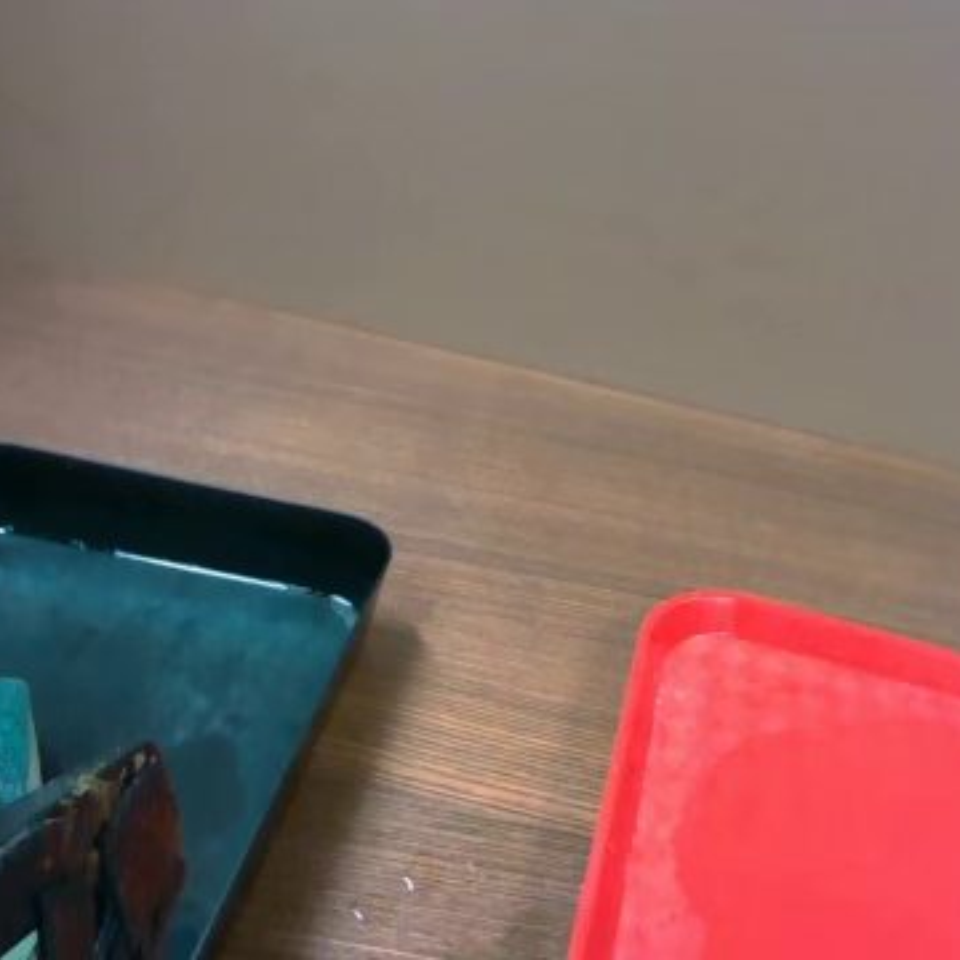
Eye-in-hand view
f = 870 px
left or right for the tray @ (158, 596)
left

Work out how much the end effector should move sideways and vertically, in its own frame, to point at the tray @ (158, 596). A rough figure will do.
0.18 m left, 0.12 m down

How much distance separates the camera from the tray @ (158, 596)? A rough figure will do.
around 0.34 m

